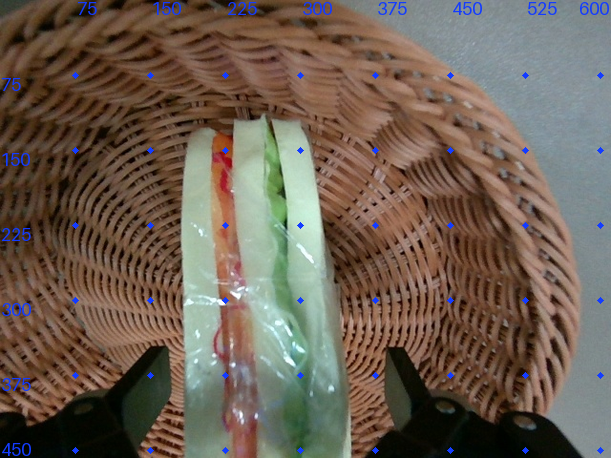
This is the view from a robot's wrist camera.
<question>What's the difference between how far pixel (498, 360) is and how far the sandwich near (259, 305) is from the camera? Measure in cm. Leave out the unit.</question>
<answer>5</answer>
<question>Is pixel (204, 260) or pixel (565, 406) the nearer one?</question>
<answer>pixel (204, 260)</answer>
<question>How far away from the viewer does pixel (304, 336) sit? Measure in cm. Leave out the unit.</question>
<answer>12</answer>
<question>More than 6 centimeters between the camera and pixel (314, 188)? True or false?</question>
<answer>true</answer>
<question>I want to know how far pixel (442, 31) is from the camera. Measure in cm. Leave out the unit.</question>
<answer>15</answer>
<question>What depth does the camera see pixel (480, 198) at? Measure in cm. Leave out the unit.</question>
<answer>13</answer>
